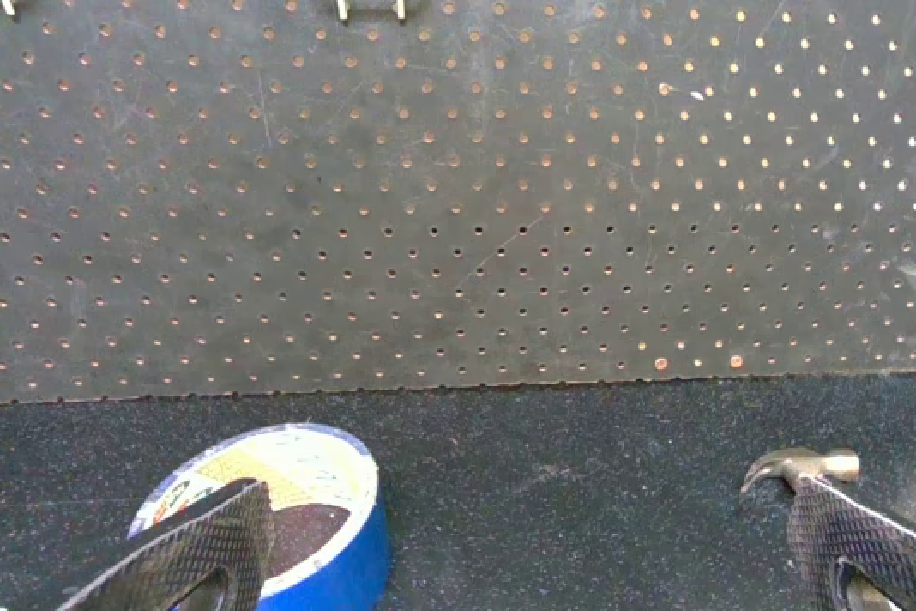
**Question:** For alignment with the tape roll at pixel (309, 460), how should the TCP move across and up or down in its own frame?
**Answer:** Left 11 centimetres, down 11 centimetres

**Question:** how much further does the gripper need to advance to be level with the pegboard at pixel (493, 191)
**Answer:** About 25 centimetres

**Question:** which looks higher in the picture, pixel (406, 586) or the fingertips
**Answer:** The fingertips

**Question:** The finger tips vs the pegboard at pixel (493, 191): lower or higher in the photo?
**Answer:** Lower

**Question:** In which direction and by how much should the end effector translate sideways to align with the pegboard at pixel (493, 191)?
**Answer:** Left 3 centimetres

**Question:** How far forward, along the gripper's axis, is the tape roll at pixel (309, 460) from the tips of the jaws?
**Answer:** About 13 centimetres

